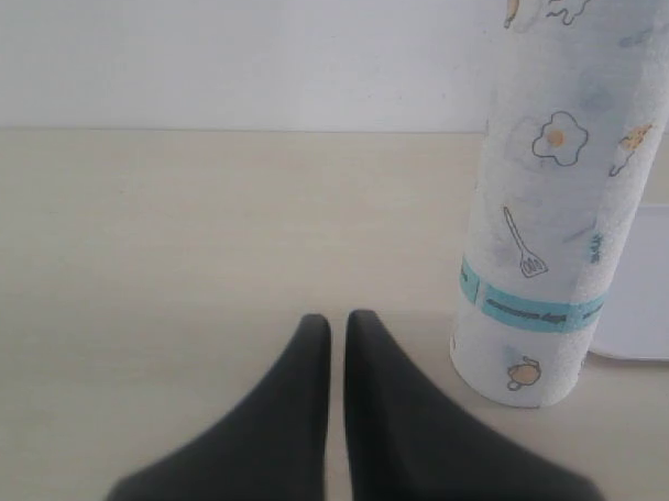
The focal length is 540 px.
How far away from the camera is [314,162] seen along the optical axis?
605 mm

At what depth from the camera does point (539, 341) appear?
301 millimetres

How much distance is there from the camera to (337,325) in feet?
0.379

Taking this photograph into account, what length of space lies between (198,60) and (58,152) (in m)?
0.189

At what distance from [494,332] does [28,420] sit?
0.890ft

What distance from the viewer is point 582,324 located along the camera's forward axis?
29.8 centimetres

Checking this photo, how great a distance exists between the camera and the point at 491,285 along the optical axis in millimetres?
297

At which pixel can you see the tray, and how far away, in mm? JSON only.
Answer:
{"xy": [649, 288], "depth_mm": 419}

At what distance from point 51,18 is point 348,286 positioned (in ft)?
1.536

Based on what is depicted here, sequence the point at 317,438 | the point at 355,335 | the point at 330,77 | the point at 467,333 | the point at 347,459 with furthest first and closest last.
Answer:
the point at 330,77 → the point at 467,333 → the point at 347,459 → the point at 355,335 → the point at 317,438

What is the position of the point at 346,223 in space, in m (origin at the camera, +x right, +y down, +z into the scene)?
(0.011, -0.025, 0.498)

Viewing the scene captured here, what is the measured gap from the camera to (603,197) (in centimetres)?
25.1

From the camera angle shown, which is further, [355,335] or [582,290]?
[582,290]

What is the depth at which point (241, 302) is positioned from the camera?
0.405 metres

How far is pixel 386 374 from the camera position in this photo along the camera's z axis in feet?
0.289

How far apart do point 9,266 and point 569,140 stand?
1.373ft

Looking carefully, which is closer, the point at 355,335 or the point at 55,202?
the point at 355,335

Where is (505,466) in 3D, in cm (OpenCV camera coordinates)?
(1.9, 2.4, 6.1)

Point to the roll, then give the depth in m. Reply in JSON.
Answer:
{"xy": [550, 212], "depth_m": 0.260}
